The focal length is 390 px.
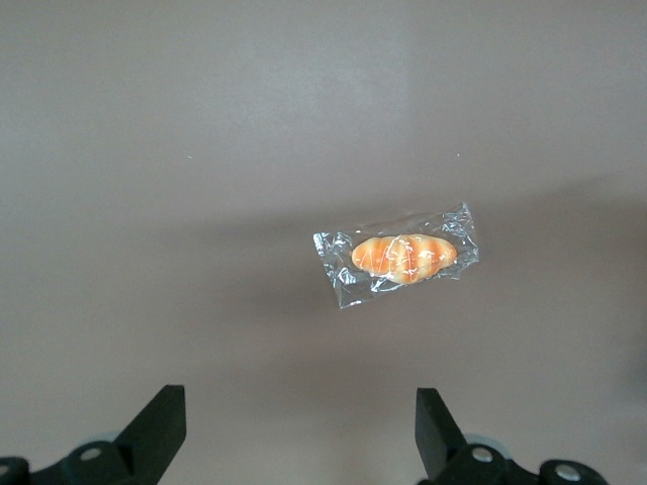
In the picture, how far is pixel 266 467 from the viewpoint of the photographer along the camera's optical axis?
0.60 m

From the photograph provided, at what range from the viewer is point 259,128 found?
47.5 cm

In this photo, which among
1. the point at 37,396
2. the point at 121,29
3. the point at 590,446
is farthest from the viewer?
the point at 590,446

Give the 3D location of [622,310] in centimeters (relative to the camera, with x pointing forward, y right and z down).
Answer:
(55.6, 42.2, 8.9)

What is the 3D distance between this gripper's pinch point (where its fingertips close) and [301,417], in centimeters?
46.0

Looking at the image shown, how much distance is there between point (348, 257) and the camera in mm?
509

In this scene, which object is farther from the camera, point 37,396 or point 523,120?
point 37,396

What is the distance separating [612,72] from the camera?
474mm

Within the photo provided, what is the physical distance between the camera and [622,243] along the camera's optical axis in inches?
20.88

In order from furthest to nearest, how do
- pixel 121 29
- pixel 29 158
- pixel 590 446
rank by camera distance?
pixel 590 446
pixel 29 158
pixel 121 29

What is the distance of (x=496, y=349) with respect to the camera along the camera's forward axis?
0.56m

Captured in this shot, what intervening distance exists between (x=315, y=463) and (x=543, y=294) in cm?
41.9

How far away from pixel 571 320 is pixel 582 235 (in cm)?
12.4

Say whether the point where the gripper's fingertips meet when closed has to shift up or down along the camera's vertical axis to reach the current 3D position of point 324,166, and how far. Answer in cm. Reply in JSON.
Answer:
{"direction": "up", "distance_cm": 15.4}

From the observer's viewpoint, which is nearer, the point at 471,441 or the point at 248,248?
the point at 248,248

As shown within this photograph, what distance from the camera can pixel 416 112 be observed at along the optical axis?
477 mm

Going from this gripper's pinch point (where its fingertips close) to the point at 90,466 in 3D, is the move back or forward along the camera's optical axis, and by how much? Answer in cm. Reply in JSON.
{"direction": "back", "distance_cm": 6.7}

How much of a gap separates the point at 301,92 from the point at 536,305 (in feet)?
1.40

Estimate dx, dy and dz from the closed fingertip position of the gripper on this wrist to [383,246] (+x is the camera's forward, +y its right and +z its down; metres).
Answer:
(0.325, 0.083, -0.055)

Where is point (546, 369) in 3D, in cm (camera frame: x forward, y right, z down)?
(57.5, 32.5, 17.9)

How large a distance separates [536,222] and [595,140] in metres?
0.12

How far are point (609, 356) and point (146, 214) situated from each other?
680 mm

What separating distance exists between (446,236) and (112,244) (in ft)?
1.41

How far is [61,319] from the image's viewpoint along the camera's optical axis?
0.52 metres

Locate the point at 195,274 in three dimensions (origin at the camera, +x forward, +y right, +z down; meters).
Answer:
(0.517, -0.172, 0.035)

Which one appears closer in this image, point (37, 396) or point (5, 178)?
point (5, 178)

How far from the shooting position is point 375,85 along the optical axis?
0.47 metres
